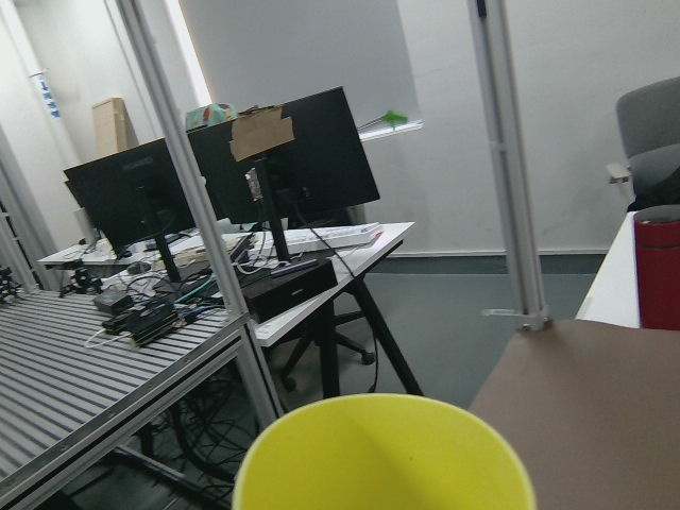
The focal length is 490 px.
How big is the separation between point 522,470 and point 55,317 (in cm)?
165.1

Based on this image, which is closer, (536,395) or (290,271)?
(536,395)

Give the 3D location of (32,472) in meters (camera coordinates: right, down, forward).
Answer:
(-0.486, 0.340, 0.775)

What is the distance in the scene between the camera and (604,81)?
2.228 m

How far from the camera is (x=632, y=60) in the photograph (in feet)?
7.006

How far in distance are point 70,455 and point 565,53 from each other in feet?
7.978

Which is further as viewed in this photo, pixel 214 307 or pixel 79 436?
pixel 214 307

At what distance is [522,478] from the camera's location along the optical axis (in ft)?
0.543

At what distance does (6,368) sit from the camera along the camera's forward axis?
3.985ft

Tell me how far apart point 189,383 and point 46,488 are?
0.964 ft

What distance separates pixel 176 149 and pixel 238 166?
0.613 meters

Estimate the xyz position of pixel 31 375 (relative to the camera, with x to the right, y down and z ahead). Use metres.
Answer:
(-0.711, 0.273, 1.132)

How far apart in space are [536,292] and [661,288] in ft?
0.491

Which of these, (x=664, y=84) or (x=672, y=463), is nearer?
(x=672, y=463)

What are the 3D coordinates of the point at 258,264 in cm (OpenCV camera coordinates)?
(-25.2, 2.1, 152.9)

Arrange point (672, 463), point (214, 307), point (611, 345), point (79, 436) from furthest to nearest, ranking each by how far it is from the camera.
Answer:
1. point (214, 307)
2. point (79, 436)
3. point (611, 345)
4. point (672, 463)

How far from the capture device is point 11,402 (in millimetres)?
1023

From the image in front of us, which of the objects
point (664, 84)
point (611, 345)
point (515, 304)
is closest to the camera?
point (611, 345)

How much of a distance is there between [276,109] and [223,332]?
2.239 ft

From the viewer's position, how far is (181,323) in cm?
116.9

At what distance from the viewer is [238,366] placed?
3.700 ft

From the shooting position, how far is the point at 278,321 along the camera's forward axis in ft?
4.079

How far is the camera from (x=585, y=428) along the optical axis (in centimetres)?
47.0
